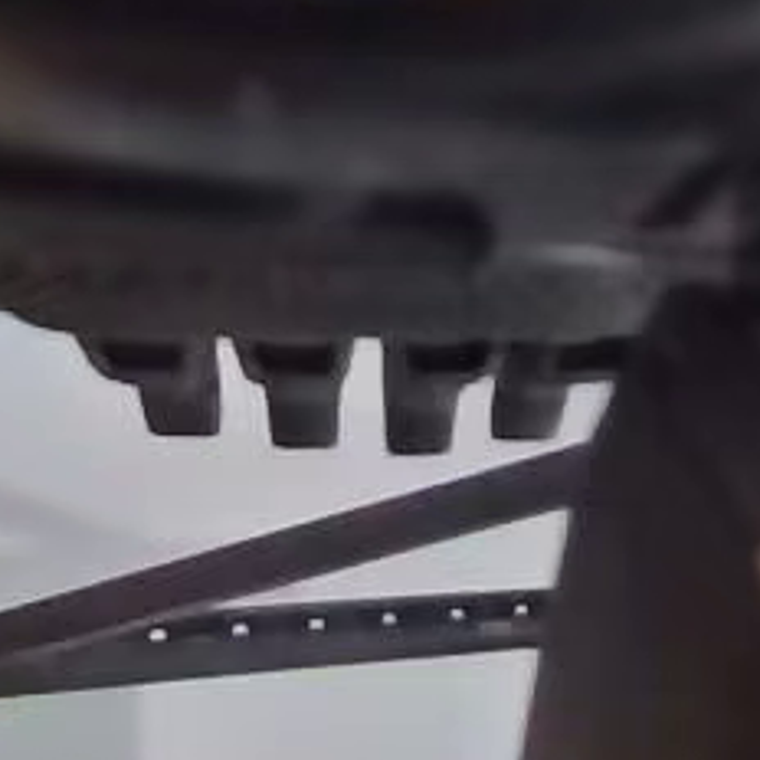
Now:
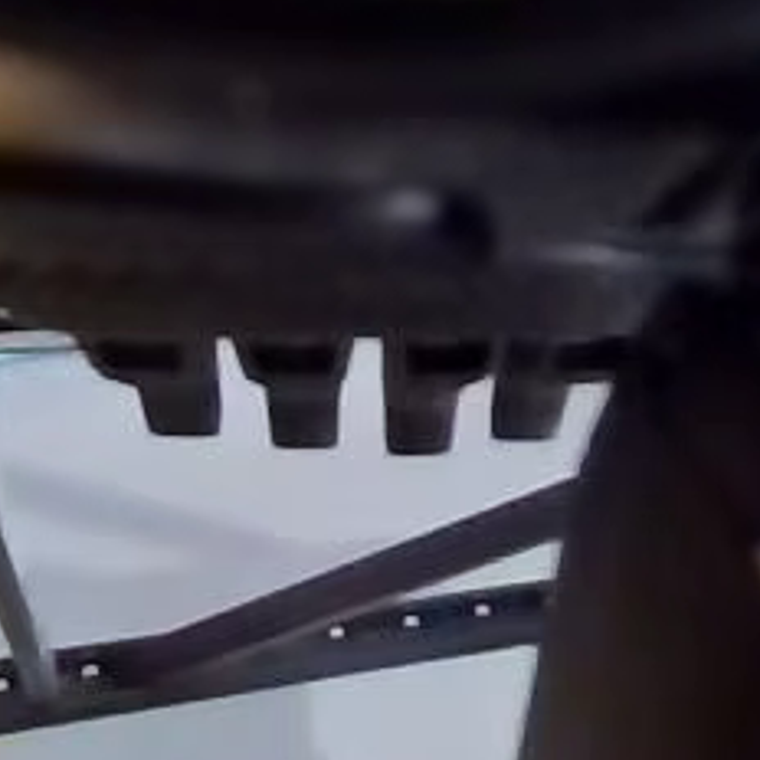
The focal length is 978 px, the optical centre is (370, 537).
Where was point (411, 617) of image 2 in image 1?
[240, 625]
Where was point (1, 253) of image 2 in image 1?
on the gripper
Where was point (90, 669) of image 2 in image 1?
out of view
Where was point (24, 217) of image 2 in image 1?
on the gripper
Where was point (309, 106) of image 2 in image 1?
on the gripper
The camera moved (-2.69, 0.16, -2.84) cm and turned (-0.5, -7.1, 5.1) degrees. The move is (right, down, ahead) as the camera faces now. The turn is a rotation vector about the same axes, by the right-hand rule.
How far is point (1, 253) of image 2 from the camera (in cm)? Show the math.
Match in image 1: it moves with the camera, so can't triangulate
Estimated depth ≈ 5.4 cm
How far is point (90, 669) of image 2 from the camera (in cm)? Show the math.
Match in image 1: out of view, so can't triangulate
Estimated depth ≈ 63.8 cm
